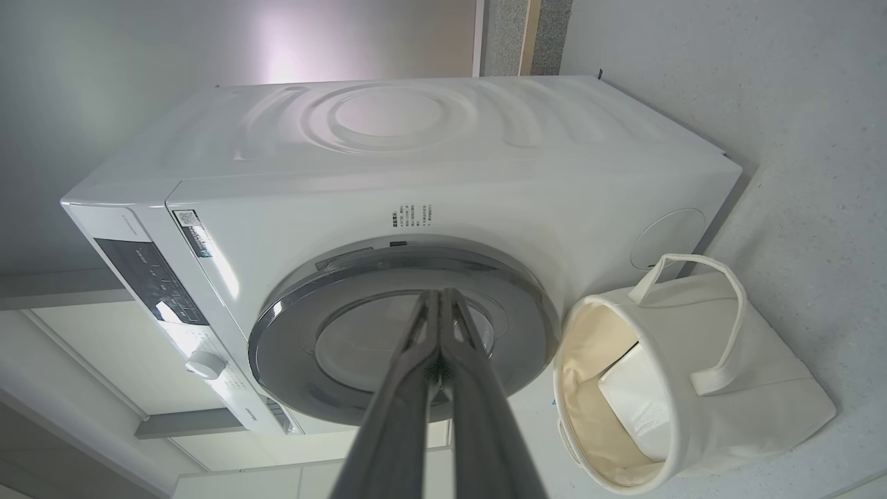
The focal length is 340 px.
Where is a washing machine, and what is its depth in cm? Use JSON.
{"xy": [309, 199], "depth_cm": 38.1}
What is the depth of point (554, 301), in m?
0.544
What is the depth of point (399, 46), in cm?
110.3
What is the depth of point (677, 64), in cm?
55.3
